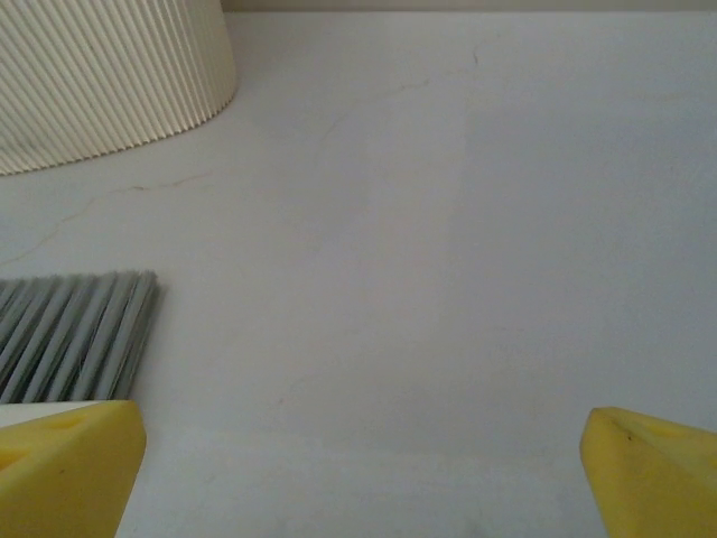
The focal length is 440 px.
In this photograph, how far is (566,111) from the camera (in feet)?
0.940

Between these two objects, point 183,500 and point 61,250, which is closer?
point 183,500

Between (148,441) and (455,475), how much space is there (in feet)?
0.391

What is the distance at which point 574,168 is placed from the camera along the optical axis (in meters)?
0.254

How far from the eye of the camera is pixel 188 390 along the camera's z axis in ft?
0.605

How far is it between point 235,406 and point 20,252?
0.157m

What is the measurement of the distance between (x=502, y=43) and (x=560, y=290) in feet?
0.763

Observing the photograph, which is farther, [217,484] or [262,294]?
[262,294]

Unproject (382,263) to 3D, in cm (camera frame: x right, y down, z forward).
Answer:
(1.3, -0.3, 21.9)

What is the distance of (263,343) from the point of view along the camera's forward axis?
0.642ft

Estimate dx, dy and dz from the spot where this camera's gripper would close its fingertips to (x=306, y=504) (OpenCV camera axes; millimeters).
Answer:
(-19, 51, 63)

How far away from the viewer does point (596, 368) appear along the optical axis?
0.182 m

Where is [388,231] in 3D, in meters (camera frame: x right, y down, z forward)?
(0.017, -0.020, 0.231)

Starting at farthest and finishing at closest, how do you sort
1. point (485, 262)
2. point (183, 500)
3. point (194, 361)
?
point (485, 262) → point (194, 361) → point (183, 500)

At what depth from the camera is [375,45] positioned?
34.9cm

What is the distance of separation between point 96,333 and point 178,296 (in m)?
0.038

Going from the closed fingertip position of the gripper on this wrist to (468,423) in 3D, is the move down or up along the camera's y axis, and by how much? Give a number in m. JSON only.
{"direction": "down", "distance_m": 0.026}

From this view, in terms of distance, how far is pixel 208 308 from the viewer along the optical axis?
0.208m

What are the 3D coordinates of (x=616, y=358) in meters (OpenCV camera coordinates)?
(0.110, 0.037, 0.184)

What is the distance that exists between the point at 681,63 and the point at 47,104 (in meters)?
0.416

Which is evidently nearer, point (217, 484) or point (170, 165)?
point (217, 484)

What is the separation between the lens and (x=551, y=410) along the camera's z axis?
172mm

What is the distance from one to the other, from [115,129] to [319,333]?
0.187 metres

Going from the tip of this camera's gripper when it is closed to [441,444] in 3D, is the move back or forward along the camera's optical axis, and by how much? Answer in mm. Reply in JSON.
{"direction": "forward", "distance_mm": 73}

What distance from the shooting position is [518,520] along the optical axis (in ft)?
0.493

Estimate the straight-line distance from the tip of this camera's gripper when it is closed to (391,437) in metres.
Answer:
0.082

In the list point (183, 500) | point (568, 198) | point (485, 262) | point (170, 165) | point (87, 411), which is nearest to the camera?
point (87, 411)
